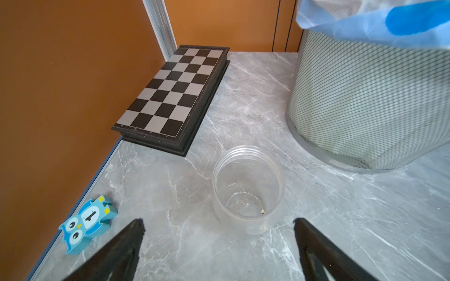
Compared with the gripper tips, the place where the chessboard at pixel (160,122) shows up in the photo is higher.
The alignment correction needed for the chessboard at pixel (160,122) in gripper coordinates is 119 mm left and 27 mm down.
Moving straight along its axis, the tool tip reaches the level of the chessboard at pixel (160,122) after 228 mm.
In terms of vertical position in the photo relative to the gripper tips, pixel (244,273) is further down.
